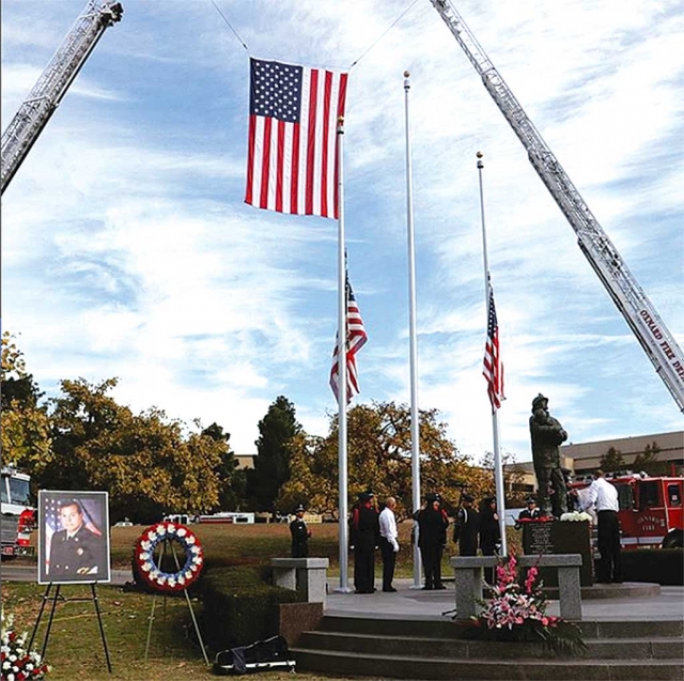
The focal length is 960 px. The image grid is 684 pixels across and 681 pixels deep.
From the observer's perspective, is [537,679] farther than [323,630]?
No

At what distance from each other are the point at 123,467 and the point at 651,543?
21.6 meters

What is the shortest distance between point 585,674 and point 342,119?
12138 mm

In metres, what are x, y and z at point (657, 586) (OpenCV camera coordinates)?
(5.77, 4.49, 17.58)

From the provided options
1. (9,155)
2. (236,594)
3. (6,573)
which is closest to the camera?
(236,594)

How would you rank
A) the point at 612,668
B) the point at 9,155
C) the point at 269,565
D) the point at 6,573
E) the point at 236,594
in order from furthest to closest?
the point at 9,155
the point at 6,573
the point at 269,565
the point at 236,594
the point at 612,668

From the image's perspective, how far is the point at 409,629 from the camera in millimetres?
12641

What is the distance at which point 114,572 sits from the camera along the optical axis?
95.1ft

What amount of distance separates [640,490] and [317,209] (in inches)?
666

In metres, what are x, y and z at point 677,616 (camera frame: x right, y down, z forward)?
(4.34, 3.58, 12.47)

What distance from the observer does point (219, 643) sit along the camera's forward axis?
1405cm

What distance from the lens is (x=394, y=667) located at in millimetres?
11953

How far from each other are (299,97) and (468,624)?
35.8 feet

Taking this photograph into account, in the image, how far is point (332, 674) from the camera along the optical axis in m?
12.4

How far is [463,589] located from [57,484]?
145ft

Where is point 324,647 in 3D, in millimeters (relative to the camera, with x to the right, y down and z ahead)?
(-242, 4211, 13203)

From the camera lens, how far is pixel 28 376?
66.2 m

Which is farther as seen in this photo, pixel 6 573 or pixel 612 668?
pixel 6 573

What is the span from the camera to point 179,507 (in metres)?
41.7

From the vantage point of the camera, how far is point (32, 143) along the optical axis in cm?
3694

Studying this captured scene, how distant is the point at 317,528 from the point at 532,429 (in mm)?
31741

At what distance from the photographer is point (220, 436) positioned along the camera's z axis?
77.2 m
